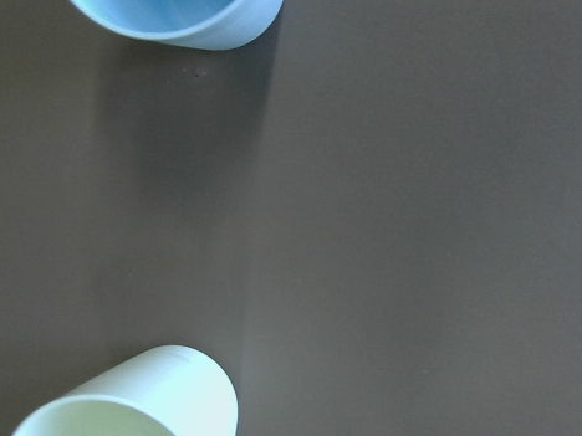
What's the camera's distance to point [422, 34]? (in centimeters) ~24.0cm
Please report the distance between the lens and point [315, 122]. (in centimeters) ~24.8cm
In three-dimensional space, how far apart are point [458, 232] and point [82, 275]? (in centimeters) ~17.1cm
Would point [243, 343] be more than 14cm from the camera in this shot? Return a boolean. True
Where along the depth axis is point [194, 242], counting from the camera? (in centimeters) ~25.9cm
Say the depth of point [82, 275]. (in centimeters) ~26.7cm
